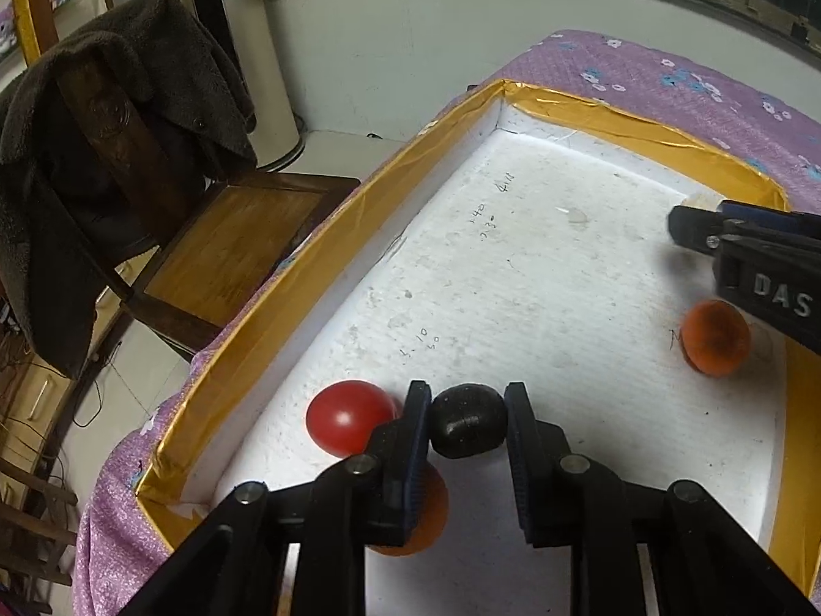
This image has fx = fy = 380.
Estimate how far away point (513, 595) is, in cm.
9.7
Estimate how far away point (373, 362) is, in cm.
14.9
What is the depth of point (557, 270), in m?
0.181
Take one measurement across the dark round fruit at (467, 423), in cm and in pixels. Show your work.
Physical size ≈ 2.2 cm
Edges: (460, 384), (473, 455)
Size in the image = √((473 − 460)² + (455 − 384)²) = 72 px
